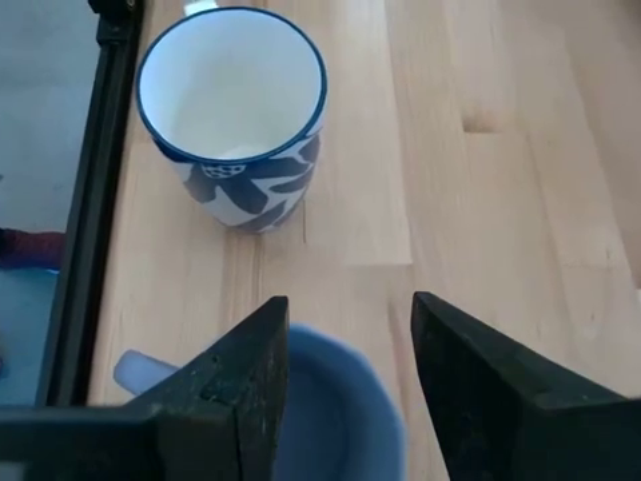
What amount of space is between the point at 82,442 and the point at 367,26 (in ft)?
1.193

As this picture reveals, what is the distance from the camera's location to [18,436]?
3.5 centimetres

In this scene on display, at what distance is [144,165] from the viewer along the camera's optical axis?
11.41 inches

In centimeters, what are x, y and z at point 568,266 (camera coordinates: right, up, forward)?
(15.9, -1.7, 28.0)

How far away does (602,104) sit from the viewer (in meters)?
0.327

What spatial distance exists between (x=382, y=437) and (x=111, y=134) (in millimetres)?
259

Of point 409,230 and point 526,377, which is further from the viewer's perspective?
point 409,230

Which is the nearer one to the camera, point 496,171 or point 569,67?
point 496,171

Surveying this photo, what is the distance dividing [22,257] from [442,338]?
1.209 m

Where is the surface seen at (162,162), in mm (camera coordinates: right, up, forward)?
(-107, 53, 291)

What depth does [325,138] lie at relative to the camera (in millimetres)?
305

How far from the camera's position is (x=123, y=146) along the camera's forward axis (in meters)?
0.298

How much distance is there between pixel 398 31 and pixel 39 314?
42.68 inches

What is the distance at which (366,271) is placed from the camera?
0.272m

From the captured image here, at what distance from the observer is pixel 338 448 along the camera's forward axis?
0.234m

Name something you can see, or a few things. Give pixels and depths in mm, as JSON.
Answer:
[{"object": "lavender mug", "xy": [331, 402], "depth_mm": 239}]

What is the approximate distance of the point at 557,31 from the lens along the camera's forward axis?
350 millimetres

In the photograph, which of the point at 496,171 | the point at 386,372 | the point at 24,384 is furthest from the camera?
the point at 24,384
